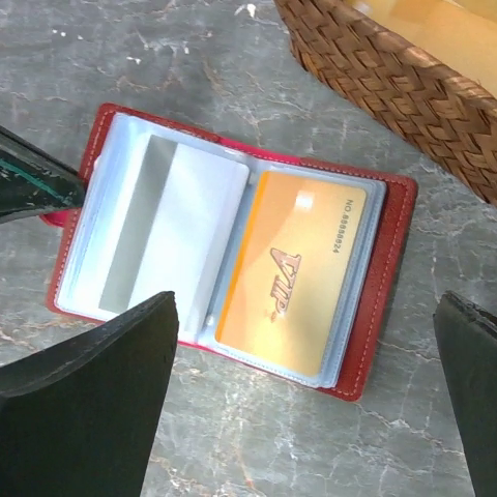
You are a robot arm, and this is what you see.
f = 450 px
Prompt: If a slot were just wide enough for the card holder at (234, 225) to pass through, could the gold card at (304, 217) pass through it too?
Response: yes

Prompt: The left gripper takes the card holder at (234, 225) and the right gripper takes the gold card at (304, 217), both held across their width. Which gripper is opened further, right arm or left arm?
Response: left arm

